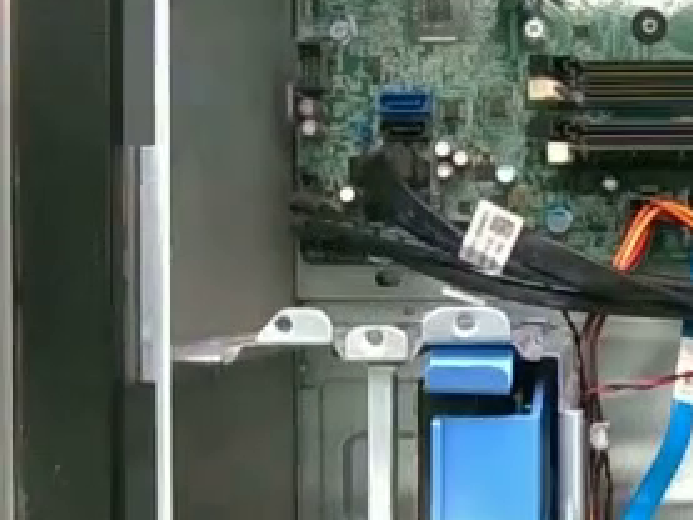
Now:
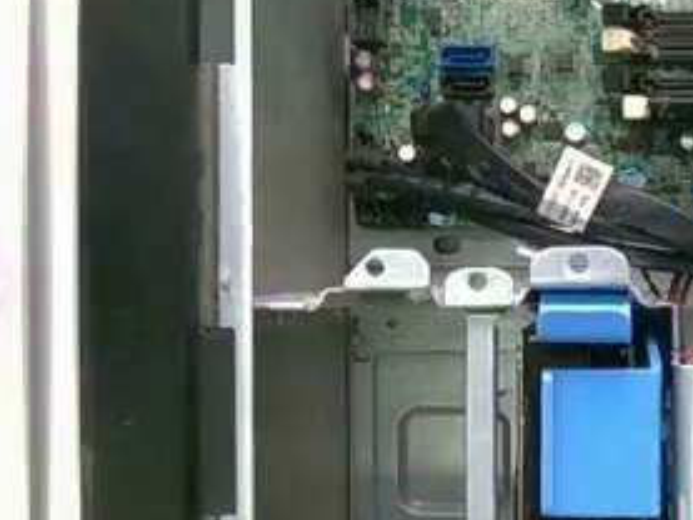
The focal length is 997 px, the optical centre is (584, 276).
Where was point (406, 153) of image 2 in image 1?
[347, 195]
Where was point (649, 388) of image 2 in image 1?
[530, 433]
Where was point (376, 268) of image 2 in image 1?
[285, 325]
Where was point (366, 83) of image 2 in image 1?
[310, 129]
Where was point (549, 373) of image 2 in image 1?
[438, 420]
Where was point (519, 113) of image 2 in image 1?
[452, 157]
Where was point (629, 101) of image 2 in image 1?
[553, 147]
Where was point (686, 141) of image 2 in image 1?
[609, 183]
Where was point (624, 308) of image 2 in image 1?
[505, 362]
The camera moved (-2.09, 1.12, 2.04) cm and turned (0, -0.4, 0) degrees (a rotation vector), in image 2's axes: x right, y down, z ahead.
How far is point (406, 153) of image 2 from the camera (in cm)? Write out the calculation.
Same point in image 1: (347, 195)
Lens distortion: small
With the camera's turn undone = (347, 195) rotated by (0, 0.4, 0) degrees = (354, 195)
Shift in x = 354 - 406 = -52 px
Pixels from centre = 354 - 584 = -230 px
Depth = (focal length * move right - pixels from centre * move ahead) / shift = (997 * (-2.09) - (-230) * 2.04) / (-52) = (-2083.73 - (-469.2)) / (-52) = -1614.53 / (-52) = 31.0 cm
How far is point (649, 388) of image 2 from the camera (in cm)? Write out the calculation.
Same point in image 1: (530, 433)
Lens distortion: small
With the camera's turn undone = (530, 433) rotated by (0, 0.4, 0) degrees = (537, 433)
Shift in x = 537 - 649 = -112 px
Pixels from centre = 537 - 584 = -47 px
Depth = (focal length * move right - pixels from centre * move ahead) / shift = (997 * (-2.09) - (-47) * 2.04) / (-112) = (-2083.73 - (-95.88)) / (-112) = -1987.85 / (-112) = 17.7 cm
